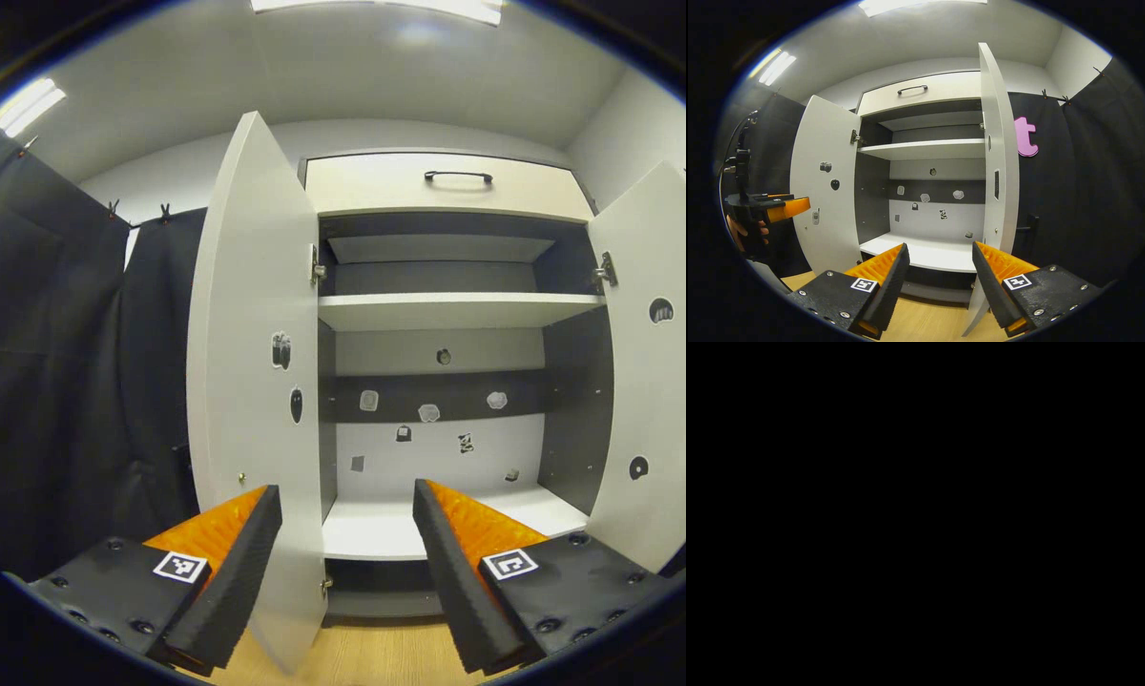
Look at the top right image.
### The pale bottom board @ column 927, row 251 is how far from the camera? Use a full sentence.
The camera sees the pale bottom board @ column 927, row 251 at a depth of 62 cm.

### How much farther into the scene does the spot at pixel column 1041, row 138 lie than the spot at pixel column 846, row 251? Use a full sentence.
The spot at pixel column 1041, row 138 is more remote from the camera than the spot at pixel column 846, row 251 by 13 cm.

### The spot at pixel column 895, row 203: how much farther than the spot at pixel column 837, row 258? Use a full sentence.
From the viewpoint, the spot at pixel column 895, row 203 is farther than the spot at pixel column 837, row 258 by approximately 36 cm.

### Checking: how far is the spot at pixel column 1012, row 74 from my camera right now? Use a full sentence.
By my estimate, the spot at pixel column 1012, row 74 is 115 cm from the camera.

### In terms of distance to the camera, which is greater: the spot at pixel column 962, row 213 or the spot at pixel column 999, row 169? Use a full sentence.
Comparing how far the spot at pixel column 962, row 213 and the spot at pixel column 999, row 169 are from the camera, the farther is the spot at pixel column 962, row 213.

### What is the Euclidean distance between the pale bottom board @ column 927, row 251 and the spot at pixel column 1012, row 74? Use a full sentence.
The distance of the pale bottom board @ column 927, row 251 from the spot at pixel column 1012, row 74 is about 207 cm.

